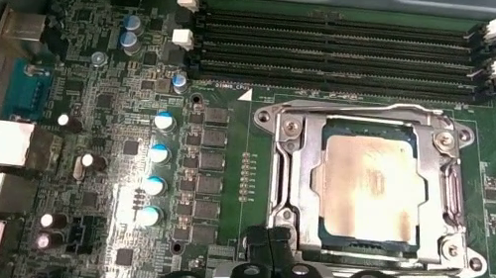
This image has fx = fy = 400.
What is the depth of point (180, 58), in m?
0.17
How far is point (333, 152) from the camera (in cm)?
17.2
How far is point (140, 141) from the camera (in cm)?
17.8
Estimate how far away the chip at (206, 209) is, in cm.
16.9
